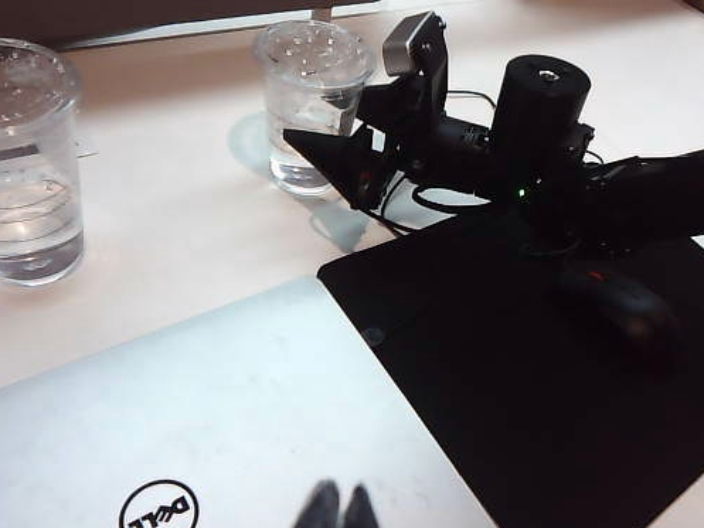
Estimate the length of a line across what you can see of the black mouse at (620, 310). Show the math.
True span ≈ 5.4 cm
Edge pixels: (604, 335), (639, 283)
Span in the image = √((639 - 604)² + (335 - 283)²) = 63 px
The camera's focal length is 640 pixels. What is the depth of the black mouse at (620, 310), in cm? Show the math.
Distance = focal length · true span / span in the image = 640 · 5.4 / 63 = 54.9 cm
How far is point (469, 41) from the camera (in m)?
0.83
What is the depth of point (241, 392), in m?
0.41
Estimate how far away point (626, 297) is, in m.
0.52
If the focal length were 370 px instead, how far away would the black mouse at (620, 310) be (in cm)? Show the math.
Distance = focal length · true span / span in the image = 370 · 5.4 / 63 = 31.7 cm
